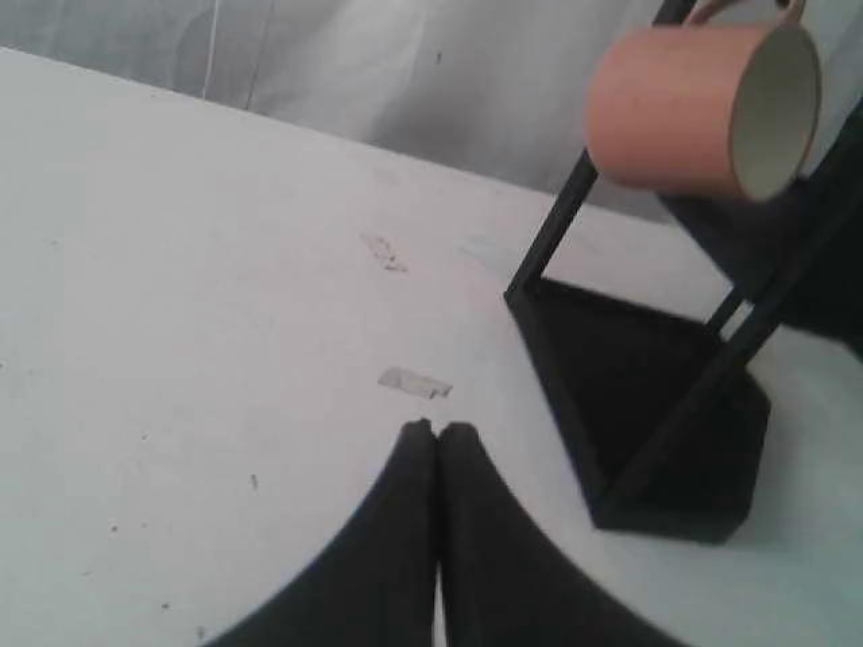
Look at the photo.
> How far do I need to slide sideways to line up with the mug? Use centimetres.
12.5 centimetres to the right
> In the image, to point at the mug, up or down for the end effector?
Up
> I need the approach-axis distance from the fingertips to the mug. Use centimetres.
21.9 centimetres
